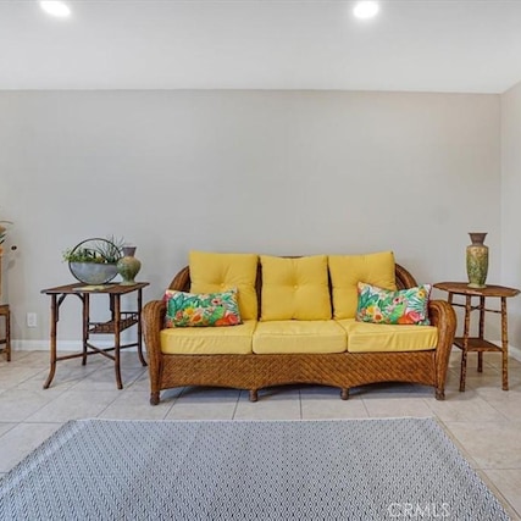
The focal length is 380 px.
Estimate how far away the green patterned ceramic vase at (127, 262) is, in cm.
298.4
